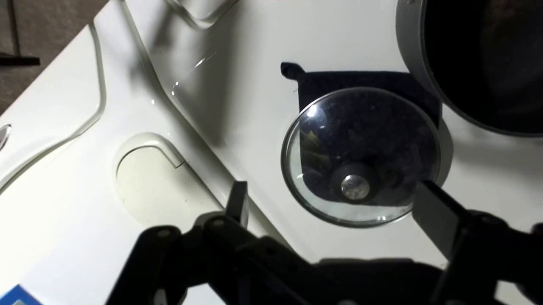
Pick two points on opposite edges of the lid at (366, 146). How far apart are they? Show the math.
Actual size: about 18.6 cm
Endpoints: (314, 214), (404, 99)
Size in pixels = sqrt((404 - 314)^2 + (214 - 99)^2) = 146 px
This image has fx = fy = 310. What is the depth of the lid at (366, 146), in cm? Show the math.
Distance = focal length * actual size / size in pixels = 310 * 18.6 / 146 = 39.5 cm
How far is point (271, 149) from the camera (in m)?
0.400
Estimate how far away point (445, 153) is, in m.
0.366
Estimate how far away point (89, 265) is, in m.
0.548
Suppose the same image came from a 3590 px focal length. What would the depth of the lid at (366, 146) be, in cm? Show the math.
Distance = focal length * actual size / size in pixels = 3590 * 18.6 / 146 = 457.4 cm
